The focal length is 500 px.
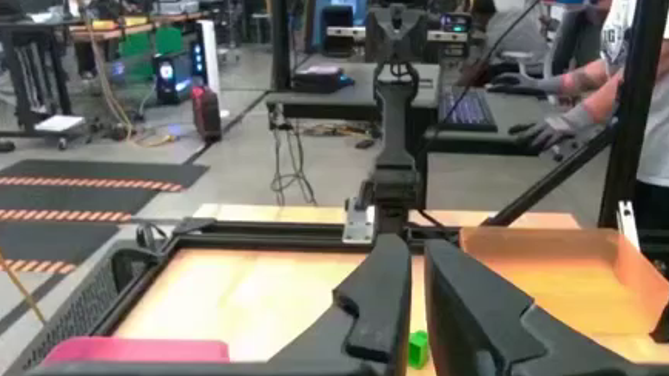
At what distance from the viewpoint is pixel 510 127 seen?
4.251 feet

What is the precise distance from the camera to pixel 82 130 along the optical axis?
4762mm

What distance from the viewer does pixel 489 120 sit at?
4.185 feet

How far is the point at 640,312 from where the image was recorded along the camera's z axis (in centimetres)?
63.2

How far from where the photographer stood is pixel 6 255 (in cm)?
273.8

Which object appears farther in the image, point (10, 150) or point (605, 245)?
point (10, 150)

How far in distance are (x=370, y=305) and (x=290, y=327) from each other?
0.620m

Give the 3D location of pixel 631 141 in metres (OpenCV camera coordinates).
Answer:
(0.445, -0.070, 0.714)

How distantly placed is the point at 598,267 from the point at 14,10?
15.892 ft

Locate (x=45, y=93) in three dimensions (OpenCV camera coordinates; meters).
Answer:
(-2.620, -0.864, 4.701)

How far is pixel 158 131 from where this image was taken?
475.7 cm

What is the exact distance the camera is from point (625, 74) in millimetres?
693

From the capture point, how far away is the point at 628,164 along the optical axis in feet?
2.390

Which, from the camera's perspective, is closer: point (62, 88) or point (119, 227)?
point (119, 227)

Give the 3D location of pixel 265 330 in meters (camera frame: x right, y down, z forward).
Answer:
(-0.089, 0.187, 0.664)

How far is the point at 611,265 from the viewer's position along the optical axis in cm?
72.8

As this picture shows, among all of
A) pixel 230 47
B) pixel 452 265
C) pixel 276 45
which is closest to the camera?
pixel 452 265

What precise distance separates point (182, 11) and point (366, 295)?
5643mm

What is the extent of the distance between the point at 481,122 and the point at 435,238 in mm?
531

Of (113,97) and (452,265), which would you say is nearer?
(452,265)

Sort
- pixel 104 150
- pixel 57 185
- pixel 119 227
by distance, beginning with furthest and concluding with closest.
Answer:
pixel 104 150 > pixel 57 185 > pixel 119 227

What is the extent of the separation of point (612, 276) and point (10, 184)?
13.144ft

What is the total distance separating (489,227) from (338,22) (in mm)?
386
